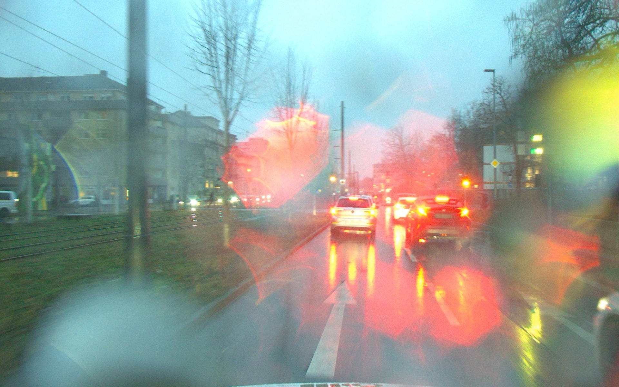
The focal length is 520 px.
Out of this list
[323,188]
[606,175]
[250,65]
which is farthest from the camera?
[323,188]

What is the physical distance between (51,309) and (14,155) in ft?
166

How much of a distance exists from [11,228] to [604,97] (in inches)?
981

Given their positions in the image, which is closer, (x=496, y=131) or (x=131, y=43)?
(x=131, y=43)

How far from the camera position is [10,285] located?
26.2 feet

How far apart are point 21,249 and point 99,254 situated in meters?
2.63

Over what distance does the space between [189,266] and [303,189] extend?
38.7m

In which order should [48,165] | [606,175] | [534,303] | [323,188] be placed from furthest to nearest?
[48,165], [323,188], [606,175], [534,303]

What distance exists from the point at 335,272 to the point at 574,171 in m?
11.8

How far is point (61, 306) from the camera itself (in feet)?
21.3

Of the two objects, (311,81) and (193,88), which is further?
(311,81)

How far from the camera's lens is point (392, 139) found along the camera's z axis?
68839 mm

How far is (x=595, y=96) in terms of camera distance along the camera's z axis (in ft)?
72.7

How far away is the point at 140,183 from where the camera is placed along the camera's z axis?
297 inches

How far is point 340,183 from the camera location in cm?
4962

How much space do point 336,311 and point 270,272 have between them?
10.7ft

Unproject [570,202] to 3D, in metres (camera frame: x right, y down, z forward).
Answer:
(11.17, 0.48, 22.70)

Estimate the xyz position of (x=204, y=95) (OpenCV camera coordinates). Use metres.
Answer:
(-2.75, -2.28, 13.08)

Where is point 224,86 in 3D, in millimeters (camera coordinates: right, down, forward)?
(-2250, -2467, 13032)

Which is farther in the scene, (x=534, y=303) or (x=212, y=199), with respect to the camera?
(x=212, y=199)

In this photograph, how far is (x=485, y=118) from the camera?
23701 mm

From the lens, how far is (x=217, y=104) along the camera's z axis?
1327 centimetres

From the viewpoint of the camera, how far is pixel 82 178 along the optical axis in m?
80.0
